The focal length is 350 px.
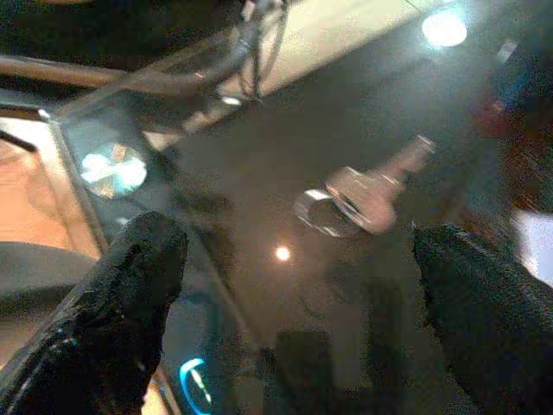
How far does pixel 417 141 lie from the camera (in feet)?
0.515

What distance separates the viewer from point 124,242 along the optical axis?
0.077 m

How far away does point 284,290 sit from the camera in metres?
0.137

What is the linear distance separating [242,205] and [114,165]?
6.6 cm

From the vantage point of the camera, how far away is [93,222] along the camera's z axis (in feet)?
0.509

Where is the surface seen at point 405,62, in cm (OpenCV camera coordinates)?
(6.6, -7.2, 18.0)

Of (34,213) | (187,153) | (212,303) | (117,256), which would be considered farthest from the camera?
(34,213)

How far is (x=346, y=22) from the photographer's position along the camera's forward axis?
19.6 cm

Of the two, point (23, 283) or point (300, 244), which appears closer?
point (300, 244)

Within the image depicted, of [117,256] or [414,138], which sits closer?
[117,256]

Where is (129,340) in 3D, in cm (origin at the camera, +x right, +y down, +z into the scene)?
(-2.8, 2.6, 6.5)

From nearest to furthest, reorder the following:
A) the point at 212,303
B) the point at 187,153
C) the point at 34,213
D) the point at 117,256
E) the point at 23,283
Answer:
the point at 117,256
the point at 212,303
the point at 187,153
the point at 23,283
the point at 34,213

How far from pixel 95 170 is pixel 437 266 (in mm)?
150

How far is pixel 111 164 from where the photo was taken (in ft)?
0.544

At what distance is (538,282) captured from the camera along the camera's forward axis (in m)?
0.067

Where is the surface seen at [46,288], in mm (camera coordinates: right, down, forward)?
(-178, 66, 268)

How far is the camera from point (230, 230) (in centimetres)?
15.0

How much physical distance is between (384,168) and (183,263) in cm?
9.6

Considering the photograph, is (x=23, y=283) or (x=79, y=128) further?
(x=23, y=283)

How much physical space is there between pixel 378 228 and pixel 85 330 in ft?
0.363

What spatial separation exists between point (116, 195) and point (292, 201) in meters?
0.081

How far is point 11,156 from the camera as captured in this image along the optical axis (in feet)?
3.431
